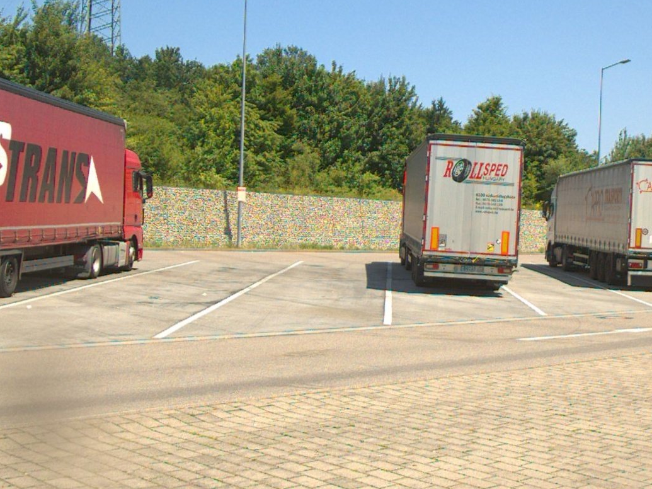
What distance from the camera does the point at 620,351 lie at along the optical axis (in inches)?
550

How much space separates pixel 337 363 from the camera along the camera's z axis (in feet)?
41.0

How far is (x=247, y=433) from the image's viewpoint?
23.9 feet

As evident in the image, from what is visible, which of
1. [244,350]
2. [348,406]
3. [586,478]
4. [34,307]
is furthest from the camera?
[34,307]

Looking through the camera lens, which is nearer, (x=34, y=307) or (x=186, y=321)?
(x=186, y=321)

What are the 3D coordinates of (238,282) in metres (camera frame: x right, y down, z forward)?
(-2.34, 0.98, 27.52)

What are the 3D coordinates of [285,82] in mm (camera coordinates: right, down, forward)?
(-2293, -8702, 57614)

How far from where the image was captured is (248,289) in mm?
25465

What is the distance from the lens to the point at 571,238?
40901 millimetres

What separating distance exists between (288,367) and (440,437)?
4.94 metres

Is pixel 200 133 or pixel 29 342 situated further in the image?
pixel 200 133

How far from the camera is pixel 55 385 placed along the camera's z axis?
10.5 m

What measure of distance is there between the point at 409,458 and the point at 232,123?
4623cm

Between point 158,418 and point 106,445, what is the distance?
0.92 metres

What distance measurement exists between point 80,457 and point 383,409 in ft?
8.98

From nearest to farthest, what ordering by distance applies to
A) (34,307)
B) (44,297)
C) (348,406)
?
(348,406) → (34,307) → (44,297)

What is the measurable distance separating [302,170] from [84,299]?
34.7 metres

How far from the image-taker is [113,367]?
12048mm

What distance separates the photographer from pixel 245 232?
49492 millimetres

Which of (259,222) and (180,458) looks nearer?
(180,458)

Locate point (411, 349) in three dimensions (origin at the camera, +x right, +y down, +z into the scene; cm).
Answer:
(121, 141, 1435)

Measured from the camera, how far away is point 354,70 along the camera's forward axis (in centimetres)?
5921

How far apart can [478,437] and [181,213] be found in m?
40.6
